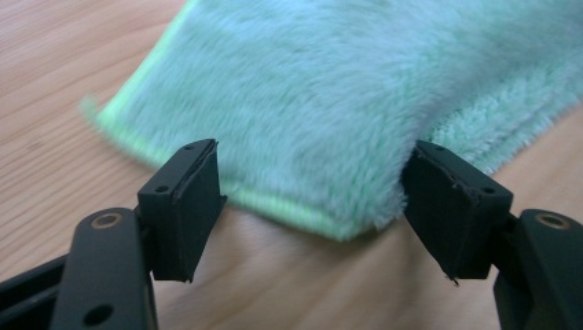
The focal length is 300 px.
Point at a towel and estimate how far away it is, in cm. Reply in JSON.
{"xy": [316, 81], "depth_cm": 10.4}
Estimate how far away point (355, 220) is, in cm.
9.2
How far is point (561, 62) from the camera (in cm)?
11.4
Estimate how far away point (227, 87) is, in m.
0.106
